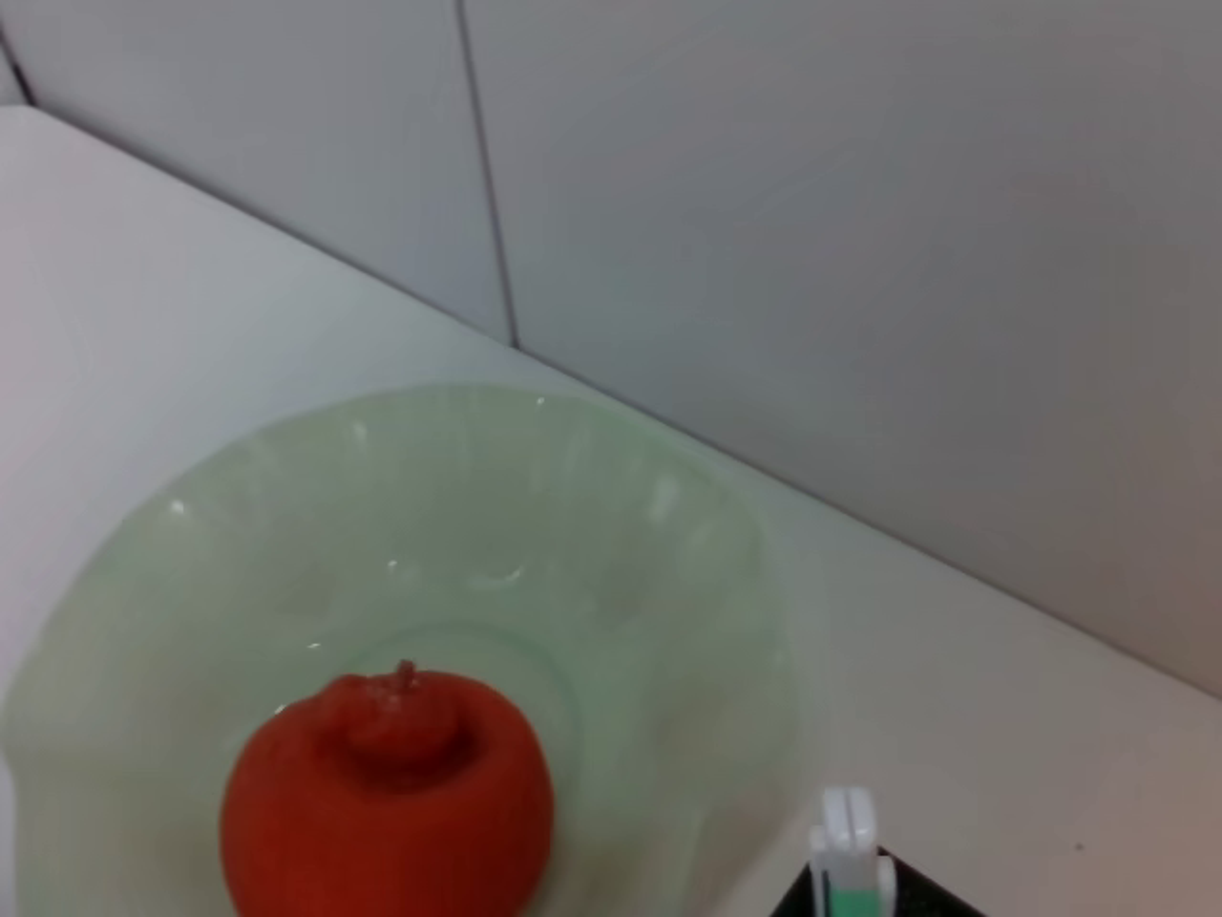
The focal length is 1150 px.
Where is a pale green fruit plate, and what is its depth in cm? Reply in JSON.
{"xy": [631, 556], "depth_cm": 38.6}
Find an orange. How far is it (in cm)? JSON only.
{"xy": [388, 803], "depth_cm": 28.0}
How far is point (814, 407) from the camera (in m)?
0.388
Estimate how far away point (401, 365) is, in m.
0.492
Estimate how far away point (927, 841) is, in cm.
33.4
